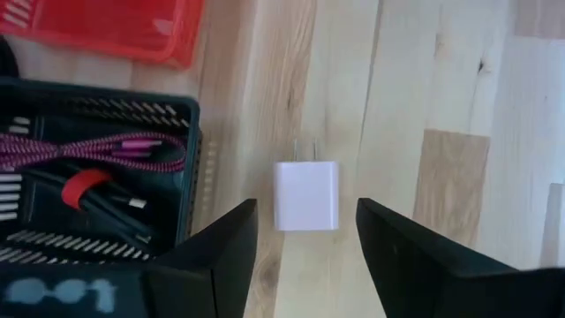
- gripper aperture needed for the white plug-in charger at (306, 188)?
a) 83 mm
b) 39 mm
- b) 39 mm
